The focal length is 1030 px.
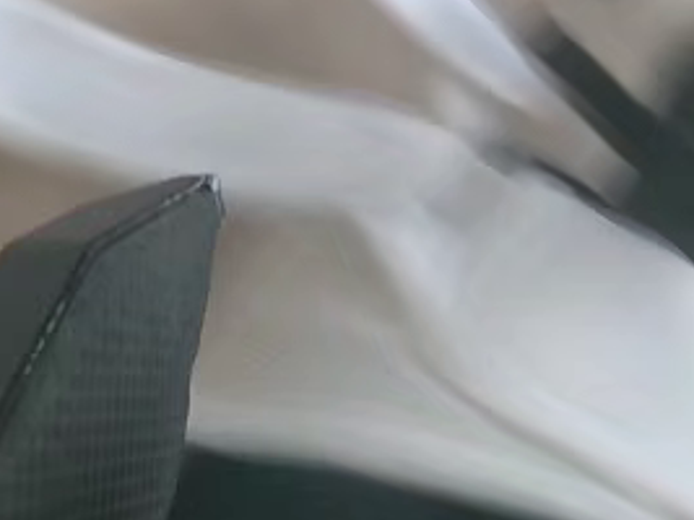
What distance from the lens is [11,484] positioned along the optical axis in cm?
6.5

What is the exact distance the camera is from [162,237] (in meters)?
0.089

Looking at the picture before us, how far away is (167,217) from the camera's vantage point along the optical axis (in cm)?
9.1

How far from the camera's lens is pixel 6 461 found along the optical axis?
0.064 m

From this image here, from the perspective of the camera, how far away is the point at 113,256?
0.256 feet

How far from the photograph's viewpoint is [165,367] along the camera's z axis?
0.091 m
